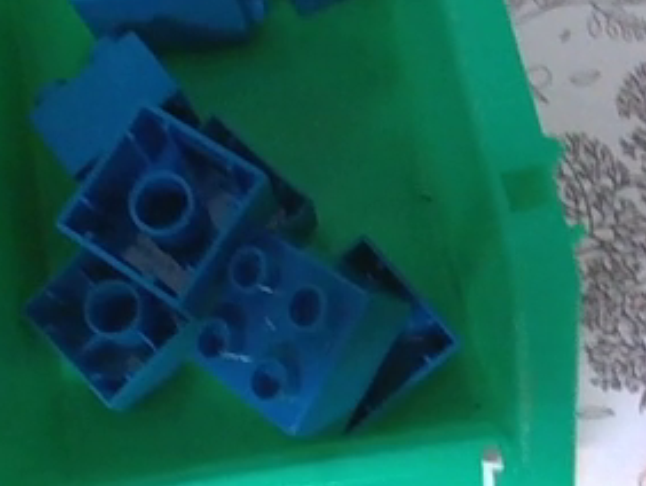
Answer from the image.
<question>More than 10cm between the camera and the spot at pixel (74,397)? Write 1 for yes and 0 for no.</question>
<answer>1</answer>
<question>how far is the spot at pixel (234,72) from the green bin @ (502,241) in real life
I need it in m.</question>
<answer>My estimate is 0.113m.</answer>
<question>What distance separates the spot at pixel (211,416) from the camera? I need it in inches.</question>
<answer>I'd say 8.3in.</answer>
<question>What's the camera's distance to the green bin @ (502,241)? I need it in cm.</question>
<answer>Close to 14.2cm.</answer>
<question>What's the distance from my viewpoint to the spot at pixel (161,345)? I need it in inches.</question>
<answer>The spot at pixel (161,345) sits about 7.6in away.</answer>
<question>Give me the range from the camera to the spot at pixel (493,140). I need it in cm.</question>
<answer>I'd estimate 14.3cm.</answer>
